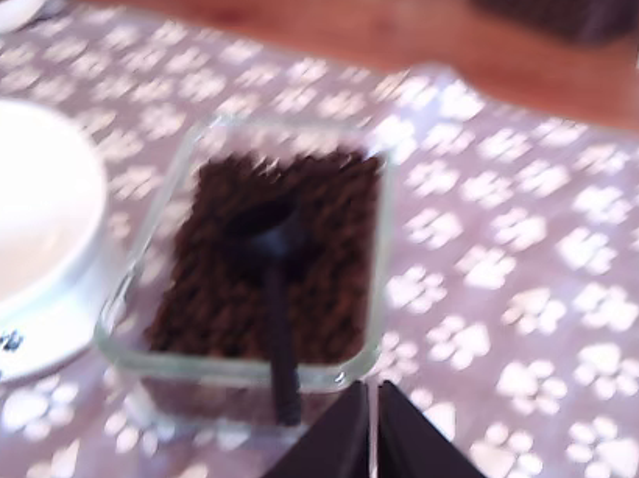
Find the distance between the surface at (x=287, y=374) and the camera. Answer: 25.8 centimetres
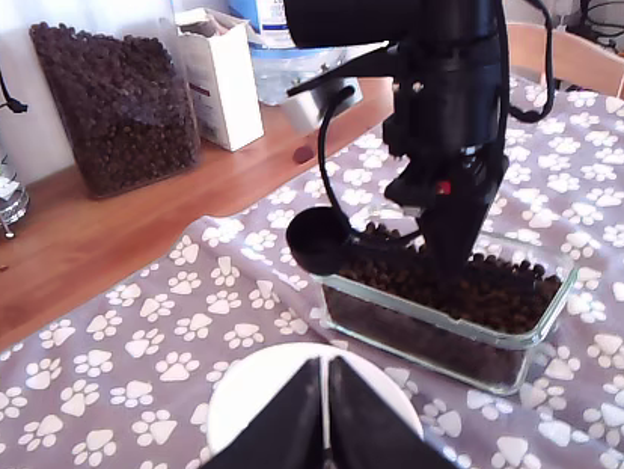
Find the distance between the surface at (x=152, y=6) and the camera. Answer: 73.8 centimetres
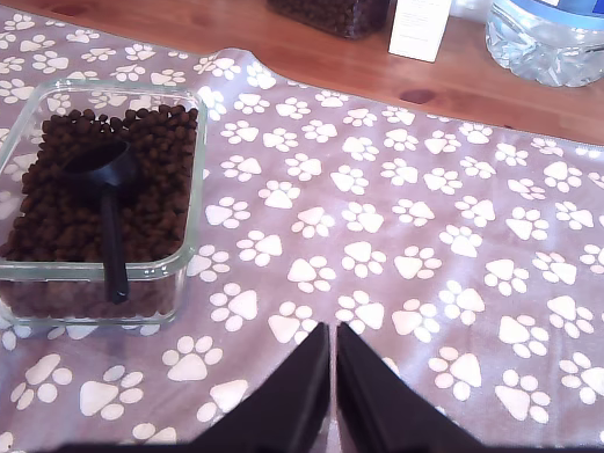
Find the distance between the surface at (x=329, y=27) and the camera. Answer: 62.0 centimetres
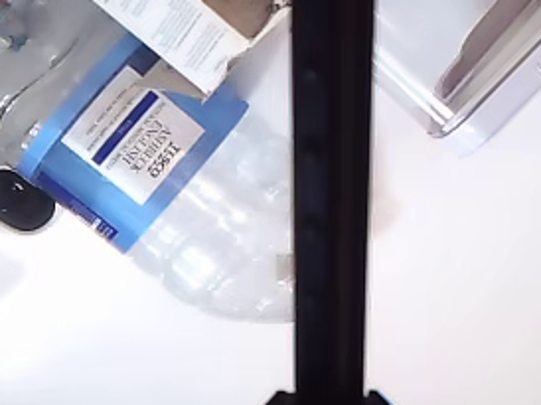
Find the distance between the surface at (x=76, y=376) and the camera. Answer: 89.9 centimetres
